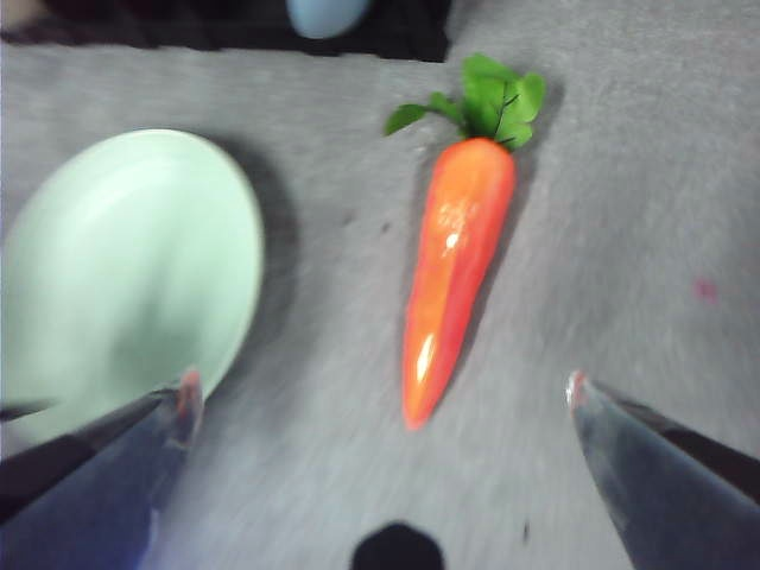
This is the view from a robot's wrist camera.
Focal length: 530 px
The carrot at pixel (454, 267) sits 12.5 centimeters from the gripper's fingertips.
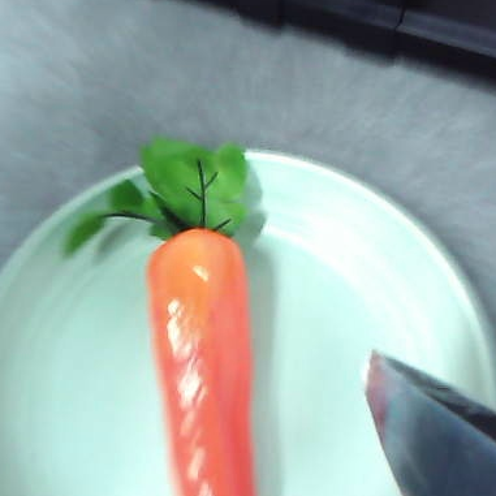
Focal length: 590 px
The carrot at pixel (202, 359) sits 7.8 centimeters from the gripper's fingertips.
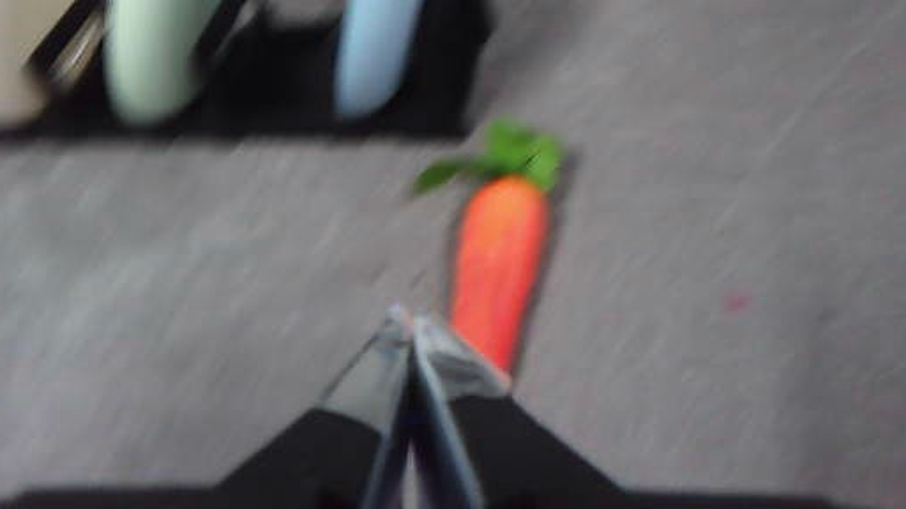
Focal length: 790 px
The carrot at pixel (500, 264) sits 25.5 centimeters from the gripper's fingertips.
